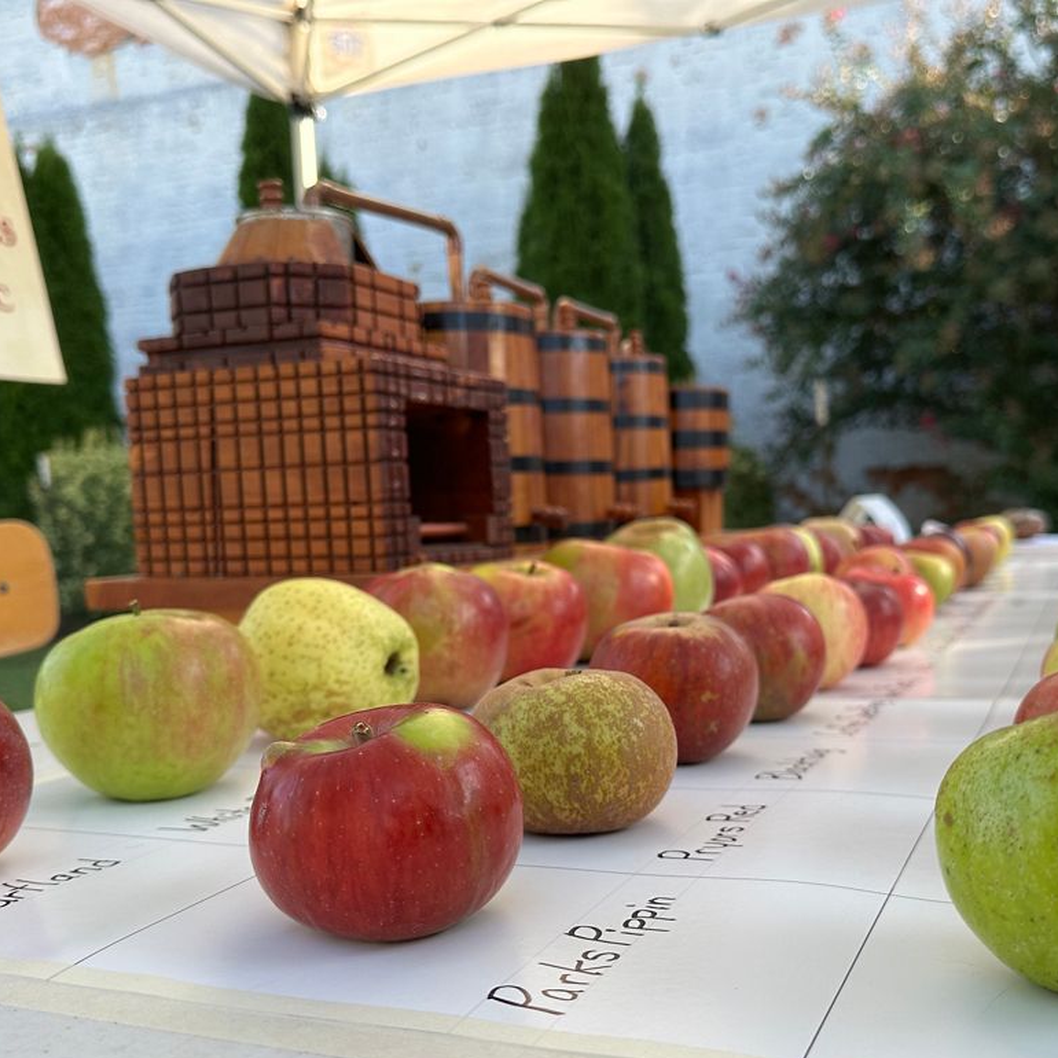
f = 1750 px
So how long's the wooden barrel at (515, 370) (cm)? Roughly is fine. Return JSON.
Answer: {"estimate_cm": 16}
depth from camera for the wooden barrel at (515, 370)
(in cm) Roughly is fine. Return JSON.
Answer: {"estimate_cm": 116}
